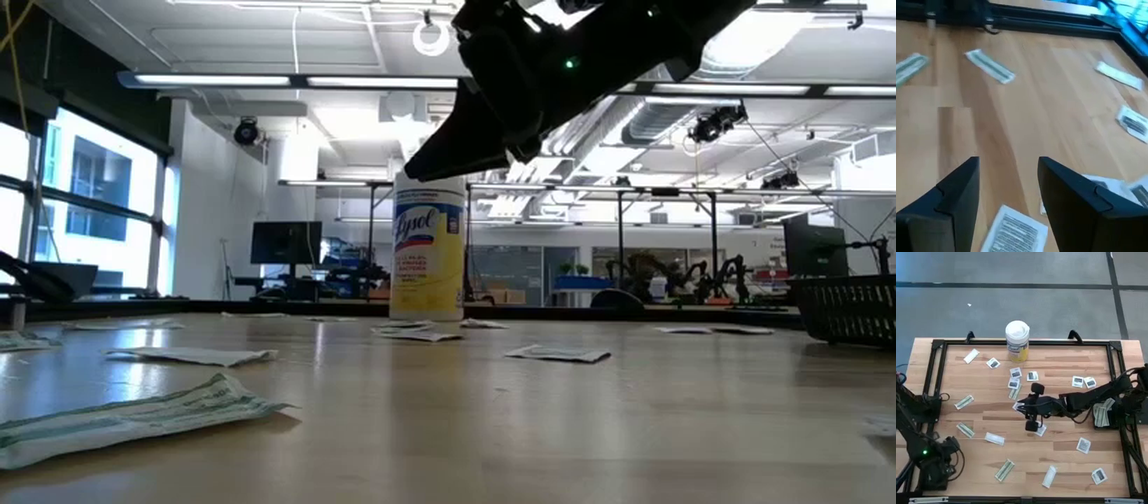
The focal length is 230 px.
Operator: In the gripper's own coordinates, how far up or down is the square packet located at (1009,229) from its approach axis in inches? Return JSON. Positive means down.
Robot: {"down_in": 4.4}
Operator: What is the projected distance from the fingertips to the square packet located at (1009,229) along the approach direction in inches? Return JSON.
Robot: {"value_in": 2.8}
